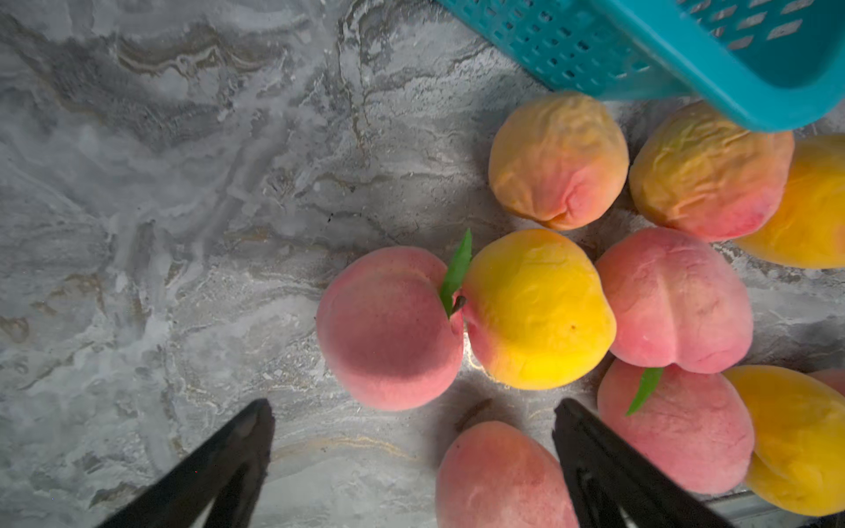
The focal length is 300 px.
Lateral shift needed to align the end effector with the yellow round toy peach near (559,155)?
[A] 66 millimeters right
[B] 66 millimeters left
Answer: [A]
How far away along the pointing direction is the basket near (758,53) from the gripper fingertips?
[A] 79 millimeters
[B] 153 millimeters
[C] 298 millimeters
Answer: [A]
Exercise: find the lateral displacement from the fingertips to the basket near (758,53).
[A] 140 millimeters left
[B] 140 millimeters right
Answer: [B]
